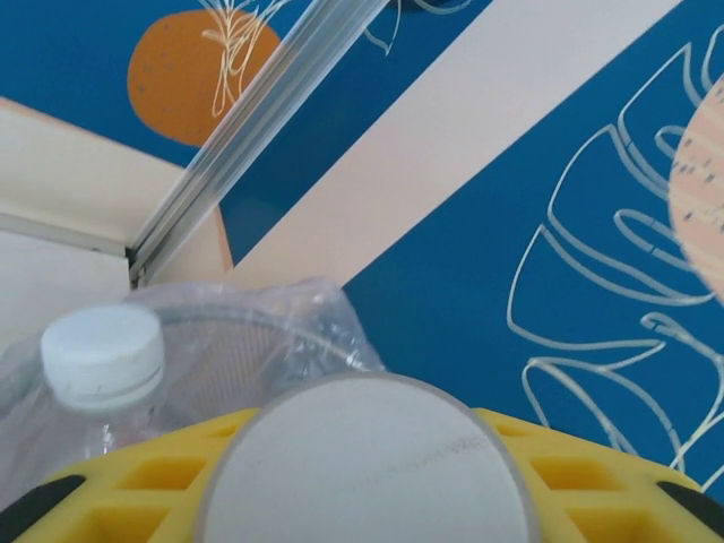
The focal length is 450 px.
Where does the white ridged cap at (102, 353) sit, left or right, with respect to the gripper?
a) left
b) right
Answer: a) left
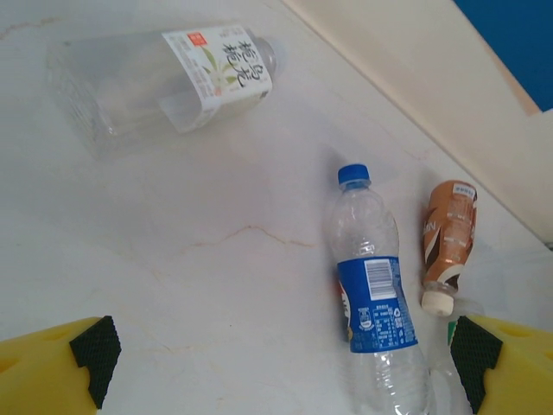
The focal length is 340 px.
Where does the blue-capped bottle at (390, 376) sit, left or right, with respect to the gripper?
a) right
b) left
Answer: a) right
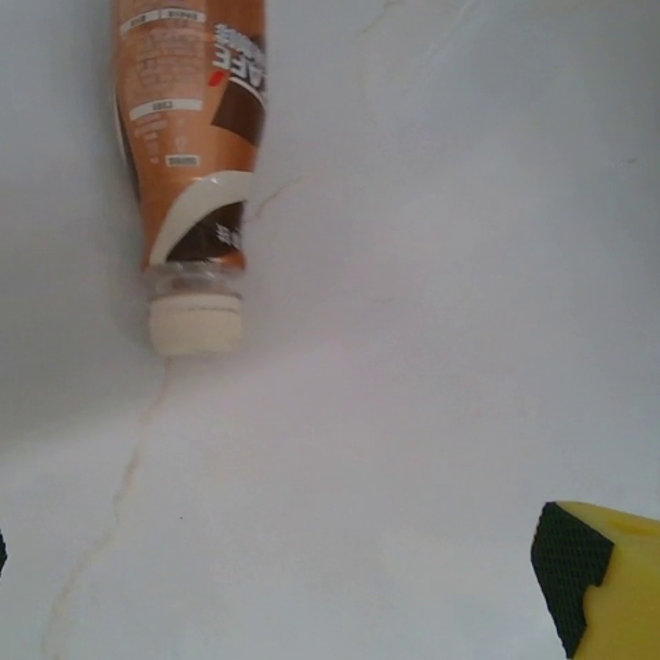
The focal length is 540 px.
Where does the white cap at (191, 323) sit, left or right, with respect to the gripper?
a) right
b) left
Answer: b) left
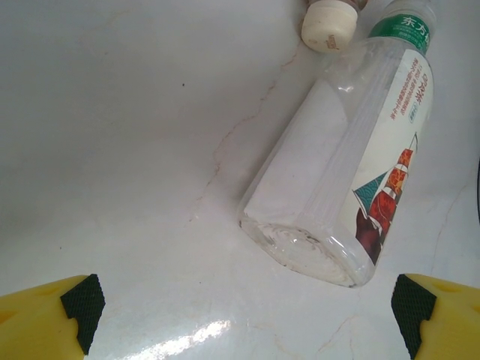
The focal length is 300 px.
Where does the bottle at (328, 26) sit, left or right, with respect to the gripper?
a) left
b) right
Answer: b) right
